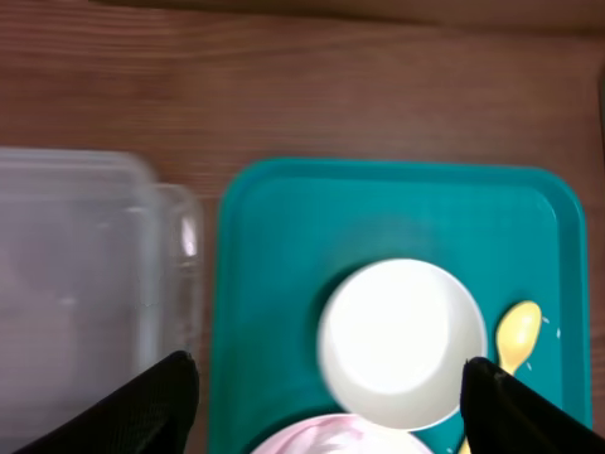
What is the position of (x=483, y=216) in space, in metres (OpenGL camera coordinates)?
(0.156, 0.009, -0.343)

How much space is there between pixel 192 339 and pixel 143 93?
0.207 meters

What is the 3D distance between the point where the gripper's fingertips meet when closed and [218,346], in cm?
24.3

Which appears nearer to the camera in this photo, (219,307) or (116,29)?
(219,307)

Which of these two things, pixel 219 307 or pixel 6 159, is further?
pixel 219 307

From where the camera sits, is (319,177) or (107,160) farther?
(319,177)

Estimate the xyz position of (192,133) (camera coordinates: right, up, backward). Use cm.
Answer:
(-9.1, 7.8, -34.9)

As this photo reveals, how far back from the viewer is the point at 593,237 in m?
0.344

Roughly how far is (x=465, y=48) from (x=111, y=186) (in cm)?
32.6

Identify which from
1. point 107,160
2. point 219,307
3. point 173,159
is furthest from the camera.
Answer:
point 173,159

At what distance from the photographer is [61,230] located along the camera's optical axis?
1.106 ft

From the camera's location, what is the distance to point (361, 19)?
0.359 m

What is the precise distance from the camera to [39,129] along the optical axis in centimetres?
34.9

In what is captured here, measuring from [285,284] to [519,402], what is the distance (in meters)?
0.273

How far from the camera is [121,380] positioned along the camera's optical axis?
0.326 m

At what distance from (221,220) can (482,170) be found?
0.219 m

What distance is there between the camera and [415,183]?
346 millimetres

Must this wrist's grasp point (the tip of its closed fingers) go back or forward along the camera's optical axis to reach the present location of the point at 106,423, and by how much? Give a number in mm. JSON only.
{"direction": "back", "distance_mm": 32}

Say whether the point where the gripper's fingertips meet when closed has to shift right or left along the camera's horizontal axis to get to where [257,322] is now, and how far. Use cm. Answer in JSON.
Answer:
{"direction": "left", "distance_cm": 4.1}

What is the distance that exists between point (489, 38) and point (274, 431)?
387 mm

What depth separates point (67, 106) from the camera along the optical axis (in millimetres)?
351

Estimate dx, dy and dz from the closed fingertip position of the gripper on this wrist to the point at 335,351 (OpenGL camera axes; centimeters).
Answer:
(2.1, -6.3, -22.5)

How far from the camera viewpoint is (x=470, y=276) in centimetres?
33.8

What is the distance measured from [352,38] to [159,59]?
0.547 feet

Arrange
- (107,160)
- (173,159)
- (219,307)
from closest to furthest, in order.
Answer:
1. (107,160)
2. (219,307)
3. (173,159)

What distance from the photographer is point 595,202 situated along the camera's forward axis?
0.348 m

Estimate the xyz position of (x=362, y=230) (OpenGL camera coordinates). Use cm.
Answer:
(5.0, -0.3, -34.1)
